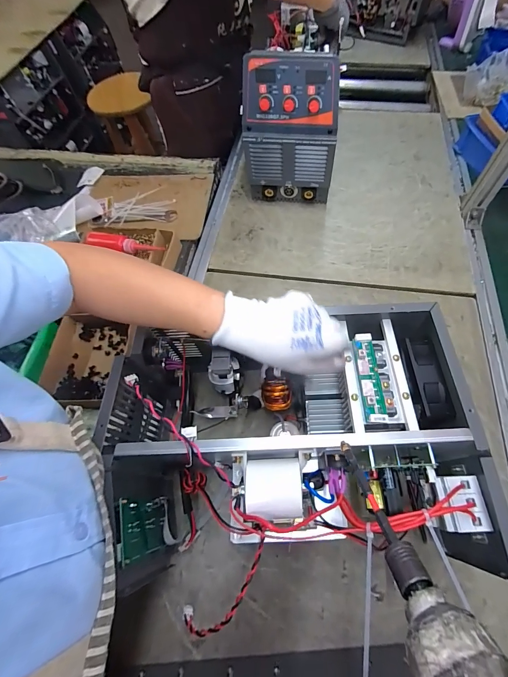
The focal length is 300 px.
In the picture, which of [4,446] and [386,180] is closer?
[4,446]

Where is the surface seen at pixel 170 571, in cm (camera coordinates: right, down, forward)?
(-11.9, 33.9, 48.9)

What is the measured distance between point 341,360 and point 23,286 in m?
0.314

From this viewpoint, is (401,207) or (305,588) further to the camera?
(401,207)

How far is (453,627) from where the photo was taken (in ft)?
0.438

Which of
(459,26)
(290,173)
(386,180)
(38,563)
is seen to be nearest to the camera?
(38,563)

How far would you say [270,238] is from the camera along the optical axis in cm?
72.5

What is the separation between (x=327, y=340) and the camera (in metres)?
0.325

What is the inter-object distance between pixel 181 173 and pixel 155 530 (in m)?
0.837

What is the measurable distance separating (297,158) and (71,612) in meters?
0.748

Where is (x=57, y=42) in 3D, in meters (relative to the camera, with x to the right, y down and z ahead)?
(-1.012, -1.552, 1.547)

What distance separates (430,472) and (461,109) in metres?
1.226

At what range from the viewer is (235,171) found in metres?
0.853

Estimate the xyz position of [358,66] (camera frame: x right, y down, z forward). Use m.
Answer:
(0.429, -1.110, 1.099)

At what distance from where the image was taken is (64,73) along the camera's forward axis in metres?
1.628

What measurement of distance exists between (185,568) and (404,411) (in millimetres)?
396

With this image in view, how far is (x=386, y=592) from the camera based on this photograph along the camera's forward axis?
1.458ft

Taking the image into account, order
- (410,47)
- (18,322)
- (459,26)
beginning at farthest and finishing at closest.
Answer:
(410,47) > (459,26) > (18,322)

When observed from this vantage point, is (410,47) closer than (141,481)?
No

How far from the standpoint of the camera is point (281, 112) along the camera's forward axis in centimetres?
56.9

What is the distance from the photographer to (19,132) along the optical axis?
1.439 m

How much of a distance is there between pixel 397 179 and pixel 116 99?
1.158 meters

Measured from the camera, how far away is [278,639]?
1.433ft
